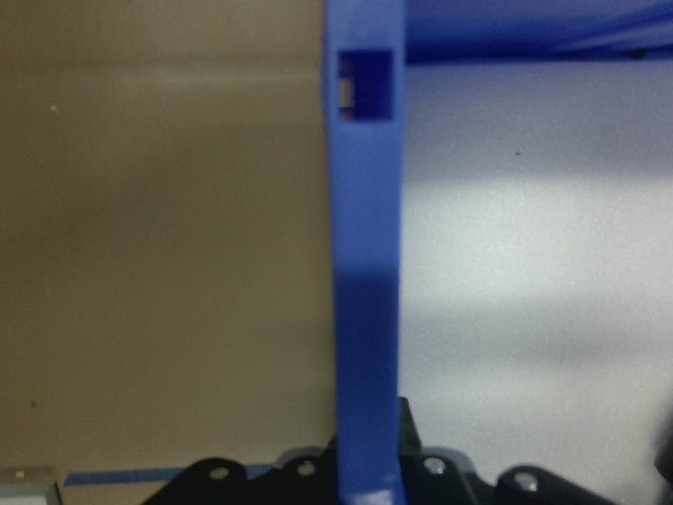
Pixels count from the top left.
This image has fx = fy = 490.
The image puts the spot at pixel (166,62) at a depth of 0.214 m.
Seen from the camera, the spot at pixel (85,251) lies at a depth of 0.233 m.
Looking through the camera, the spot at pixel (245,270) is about 0.239 m away.
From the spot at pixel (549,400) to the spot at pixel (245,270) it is 0.175 m.
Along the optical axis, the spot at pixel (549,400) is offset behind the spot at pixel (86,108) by 0.044 m.
